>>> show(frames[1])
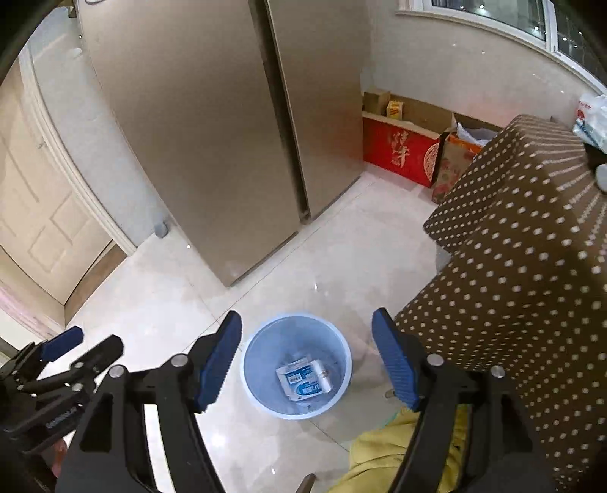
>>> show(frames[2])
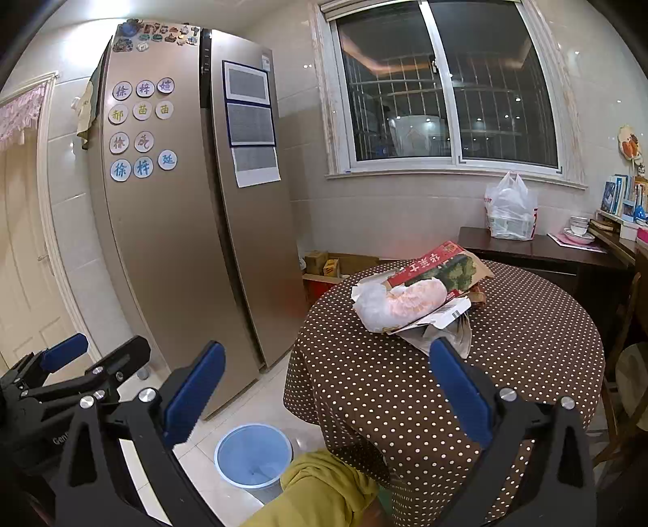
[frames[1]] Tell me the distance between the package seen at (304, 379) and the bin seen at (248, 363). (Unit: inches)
about 8.2 inches

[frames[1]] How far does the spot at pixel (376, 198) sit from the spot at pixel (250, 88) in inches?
about 30.8 inches

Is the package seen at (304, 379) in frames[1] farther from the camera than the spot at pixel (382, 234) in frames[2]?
no

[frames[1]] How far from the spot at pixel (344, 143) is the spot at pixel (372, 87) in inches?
about 22.6 inches

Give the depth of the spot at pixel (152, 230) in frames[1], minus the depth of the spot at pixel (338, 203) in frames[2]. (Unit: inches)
-15.3 inches

